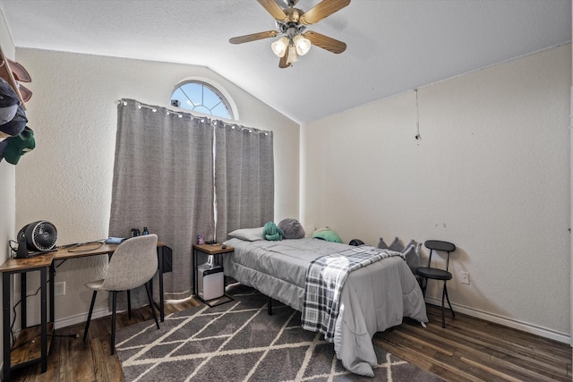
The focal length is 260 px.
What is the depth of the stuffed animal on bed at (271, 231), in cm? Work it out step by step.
Endpoints: (262, 233), (283, 233)
Physical size ~ 27.9 cm
Size in the image = 283 - 262 = 21 px
Depth = focal length * physical size / size in the image = 260 * 27.9 / 21 = 345.4 cm
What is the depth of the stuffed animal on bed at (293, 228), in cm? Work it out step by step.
Endpoints: (279, 228), (303, 228)
Physical size ~ 32.5 cm
Size in the image = 303 - 279 = 24 px
Depth = focal length * physical size / size in the image = 260 * 32.5 / 24 = 352.1 cm
